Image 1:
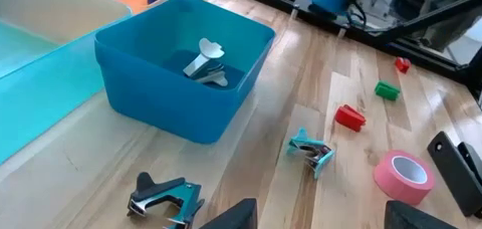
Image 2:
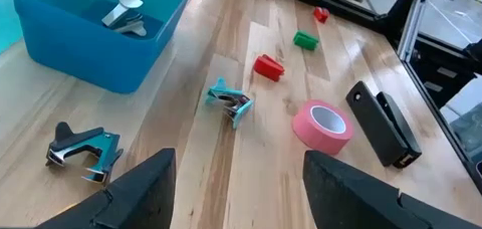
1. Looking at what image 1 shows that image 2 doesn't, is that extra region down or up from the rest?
up
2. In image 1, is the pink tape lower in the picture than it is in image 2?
yes
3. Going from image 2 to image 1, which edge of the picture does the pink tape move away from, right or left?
left
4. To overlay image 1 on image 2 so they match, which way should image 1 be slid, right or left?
left
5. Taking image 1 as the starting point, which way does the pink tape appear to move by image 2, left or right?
left
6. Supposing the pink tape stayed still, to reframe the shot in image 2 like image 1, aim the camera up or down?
up
